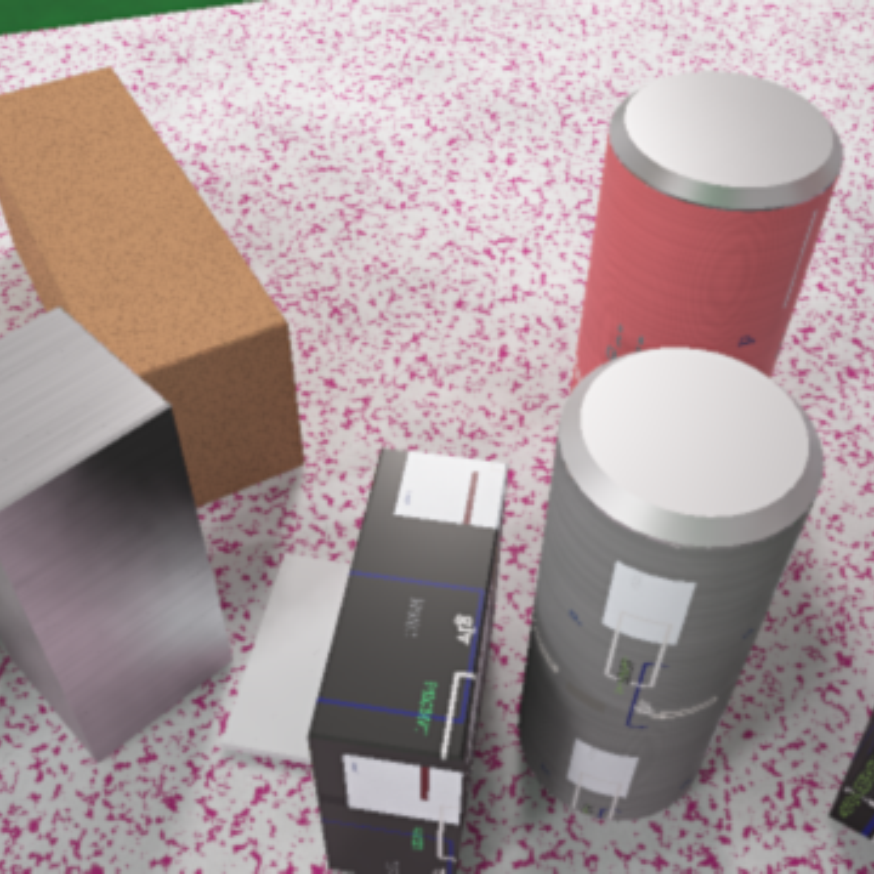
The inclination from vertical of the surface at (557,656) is 0°.
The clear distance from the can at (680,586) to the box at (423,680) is 1.1 centimetres.
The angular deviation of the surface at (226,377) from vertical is 0°.
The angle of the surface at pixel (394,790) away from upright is 0°.
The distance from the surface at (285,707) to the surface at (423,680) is 9.0 centimetres.
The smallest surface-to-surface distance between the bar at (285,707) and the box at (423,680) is 0.7 centimetres.
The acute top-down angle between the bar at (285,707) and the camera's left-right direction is 80°.
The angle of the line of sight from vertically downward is 41°.
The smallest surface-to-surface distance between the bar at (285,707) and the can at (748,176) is 8.9 centimetres.
